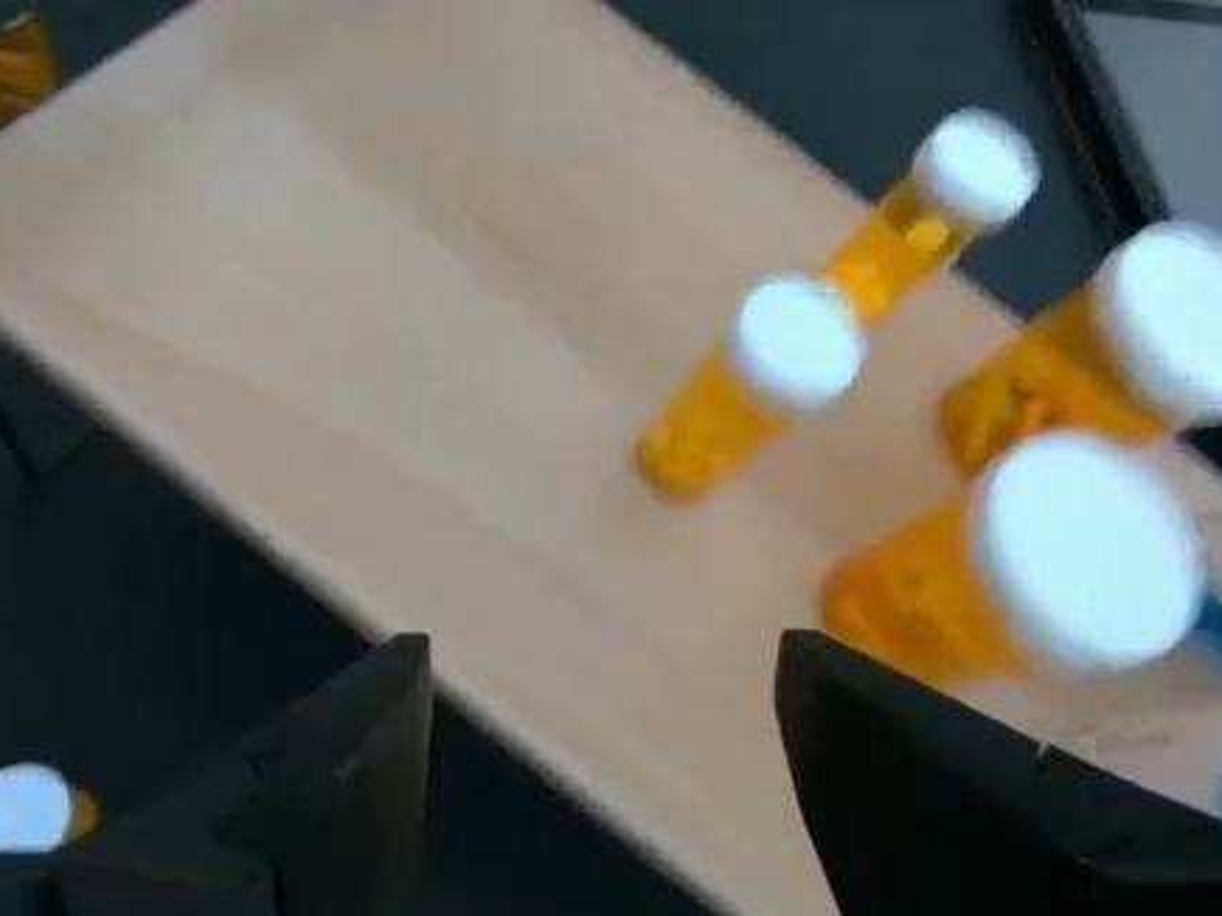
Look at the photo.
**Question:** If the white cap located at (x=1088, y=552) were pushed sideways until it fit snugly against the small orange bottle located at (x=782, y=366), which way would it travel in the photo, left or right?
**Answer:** Left

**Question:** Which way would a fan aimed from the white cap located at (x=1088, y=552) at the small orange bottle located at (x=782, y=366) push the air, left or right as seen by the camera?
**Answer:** Left

